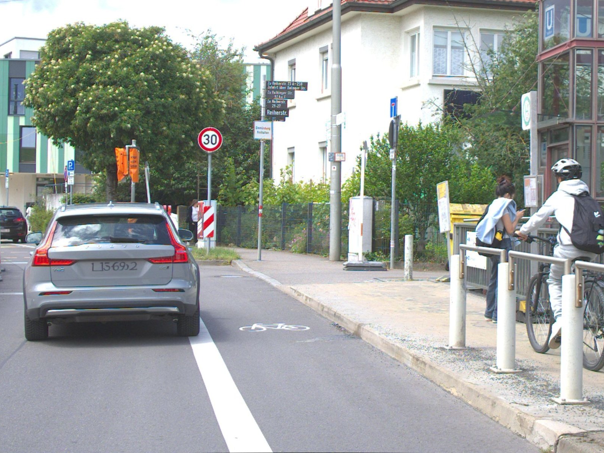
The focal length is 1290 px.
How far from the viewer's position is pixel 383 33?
39384mm

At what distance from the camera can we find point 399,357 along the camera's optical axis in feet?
39.3

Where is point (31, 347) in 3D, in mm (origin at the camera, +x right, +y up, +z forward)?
(-2715, -1206, 12995)

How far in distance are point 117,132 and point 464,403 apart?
1271 inches

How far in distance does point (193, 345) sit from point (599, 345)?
4397 mm

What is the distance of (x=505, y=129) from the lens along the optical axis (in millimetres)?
29749

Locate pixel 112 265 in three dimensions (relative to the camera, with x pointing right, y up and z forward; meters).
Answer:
(-1.88, -0.38, 12.83)

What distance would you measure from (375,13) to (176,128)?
7.17m

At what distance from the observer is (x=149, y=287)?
12.8 meters

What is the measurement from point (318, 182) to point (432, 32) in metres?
7.69

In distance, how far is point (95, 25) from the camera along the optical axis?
136 feet

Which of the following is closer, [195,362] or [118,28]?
[195,362]

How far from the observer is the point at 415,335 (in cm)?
1268

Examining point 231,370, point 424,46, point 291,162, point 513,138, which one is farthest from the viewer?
point 291,162

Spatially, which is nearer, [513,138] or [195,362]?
[195,362]

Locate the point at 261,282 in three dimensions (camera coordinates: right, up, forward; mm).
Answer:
(-702, -969, 22560)

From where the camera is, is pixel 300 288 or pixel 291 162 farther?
pixel 291 162

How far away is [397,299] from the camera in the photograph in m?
16.8

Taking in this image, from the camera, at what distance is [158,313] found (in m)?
12.8

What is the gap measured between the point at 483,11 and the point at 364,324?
25723 mm

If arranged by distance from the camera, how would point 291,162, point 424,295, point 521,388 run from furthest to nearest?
point 291,162
point 424,295
point 521,388

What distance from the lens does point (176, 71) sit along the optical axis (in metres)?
40.9

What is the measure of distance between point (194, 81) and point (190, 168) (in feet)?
31.2
